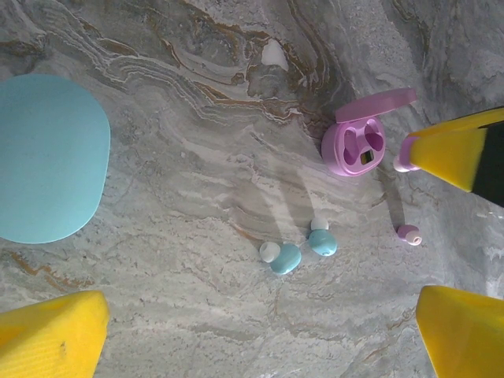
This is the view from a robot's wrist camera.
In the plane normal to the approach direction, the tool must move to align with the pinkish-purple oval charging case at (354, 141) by 66 mm right and 9 mm up.
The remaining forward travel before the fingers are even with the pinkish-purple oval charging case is 142 mm.
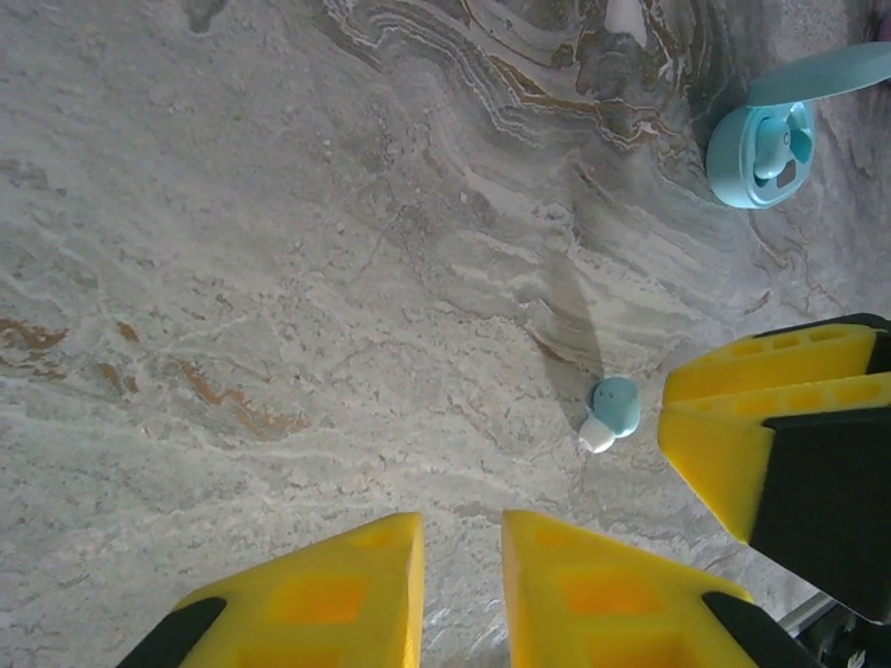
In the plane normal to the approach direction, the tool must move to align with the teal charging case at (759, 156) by 111 mm right and 45 mm up.
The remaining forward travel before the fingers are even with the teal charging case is 143 mm.
